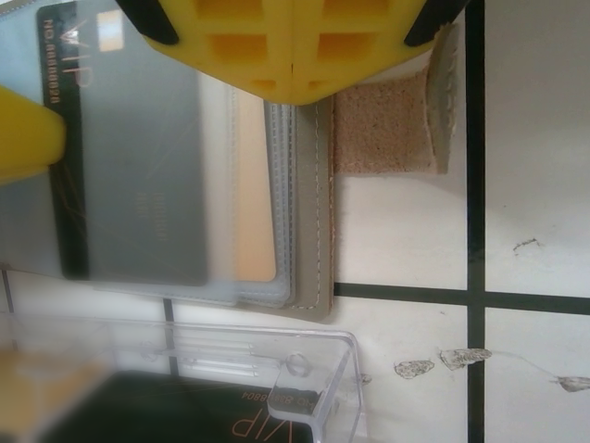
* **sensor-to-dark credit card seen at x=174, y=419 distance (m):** 0.11
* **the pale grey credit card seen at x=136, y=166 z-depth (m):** 0.11
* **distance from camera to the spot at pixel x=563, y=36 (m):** 0.07
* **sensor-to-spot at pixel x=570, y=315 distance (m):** 0.08
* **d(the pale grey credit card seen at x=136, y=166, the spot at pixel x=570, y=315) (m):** 0.12
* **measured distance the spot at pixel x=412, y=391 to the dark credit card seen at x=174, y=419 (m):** 0.07
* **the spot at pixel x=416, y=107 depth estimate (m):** 0.09
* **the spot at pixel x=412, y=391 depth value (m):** 0.10
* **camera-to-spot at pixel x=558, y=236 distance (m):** 0.08
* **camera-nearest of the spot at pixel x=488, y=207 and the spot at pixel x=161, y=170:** spot at pixel x=488, y=207
